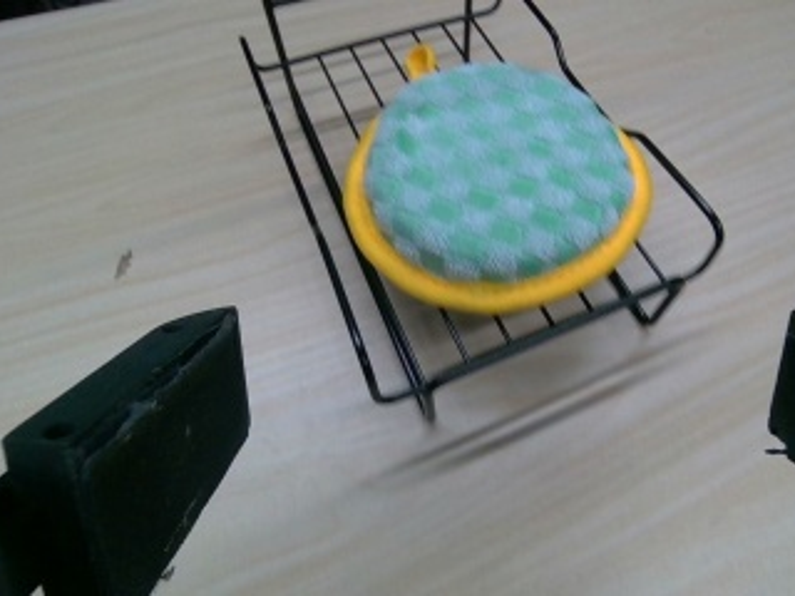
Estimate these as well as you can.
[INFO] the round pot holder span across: 11 cm
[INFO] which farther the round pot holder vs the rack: the rack
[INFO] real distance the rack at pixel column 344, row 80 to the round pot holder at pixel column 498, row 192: 17 cm
